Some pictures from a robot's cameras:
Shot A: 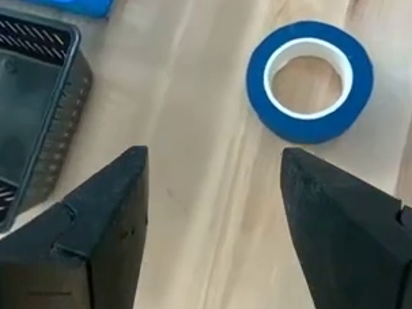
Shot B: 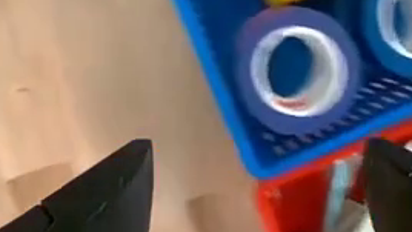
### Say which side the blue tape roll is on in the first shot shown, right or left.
right

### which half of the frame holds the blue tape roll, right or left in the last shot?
right

